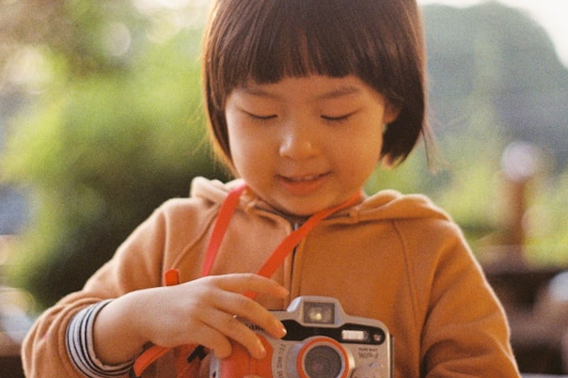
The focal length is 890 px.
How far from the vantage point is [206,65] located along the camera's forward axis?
2.79ft

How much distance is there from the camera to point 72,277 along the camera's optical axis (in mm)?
3244

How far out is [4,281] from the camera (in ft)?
12.0

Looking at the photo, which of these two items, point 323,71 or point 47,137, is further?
point 47,137

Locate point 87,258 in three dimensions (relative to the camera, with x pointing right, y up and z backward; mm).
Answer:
(-702, -247, -3216)

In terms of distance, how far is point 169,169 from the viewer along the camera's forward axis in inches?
123

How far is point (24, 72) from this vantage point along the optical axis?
2.44 meters

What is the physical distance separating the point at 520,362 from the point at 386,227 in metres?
2.44

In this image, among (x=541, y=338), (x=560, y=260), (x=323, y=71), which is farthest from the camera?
(x=560, y=260)

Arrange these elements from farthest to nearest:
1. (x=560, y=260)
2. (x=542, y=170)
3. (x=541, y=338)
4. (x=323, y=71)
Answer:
(x=542, y=170) → (x=560, y=260) → (x=541, y=338) → (x=323, y=71)

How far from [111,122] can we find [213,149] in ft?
7.78

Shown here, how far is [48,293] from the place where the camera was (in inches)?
129

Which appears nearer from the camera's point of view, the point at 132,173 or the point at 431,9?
the point at 431,9

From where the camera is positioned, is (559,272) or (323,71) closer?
(323,71)

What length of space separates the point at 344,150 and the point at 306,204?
2.5 inches

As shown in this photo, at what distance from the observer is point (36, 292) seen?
130 inches

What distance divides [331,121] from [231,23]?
13cm

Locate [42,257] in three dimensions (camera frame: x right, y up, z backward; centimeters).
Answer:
(-88, -25, -328)

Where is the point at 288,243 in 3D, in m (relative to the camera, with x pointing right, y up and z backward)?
(0.00, -0.05, -0.82)

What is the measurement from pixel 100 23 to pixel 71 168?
0.98 m

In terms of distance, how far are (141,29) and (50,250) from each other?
2.85ft

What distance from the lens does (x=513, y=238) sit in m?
4.21

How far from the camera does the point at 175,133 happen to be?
315cm
